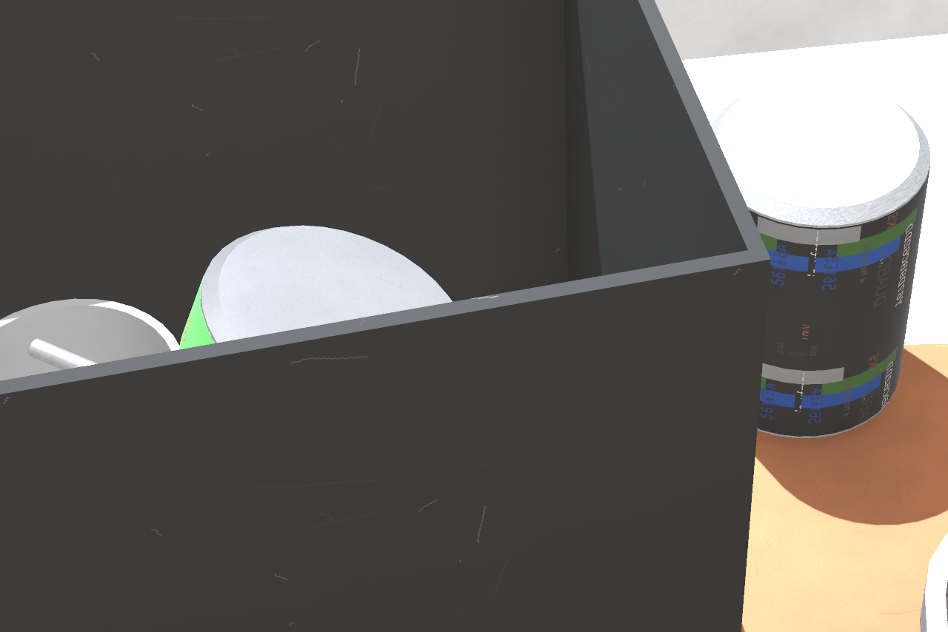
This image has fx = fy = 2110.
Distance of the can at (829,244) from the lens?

26.7 inches.

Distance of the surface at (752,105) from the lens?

28.0 inches.

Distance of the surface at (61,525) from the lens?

20.2 inches.

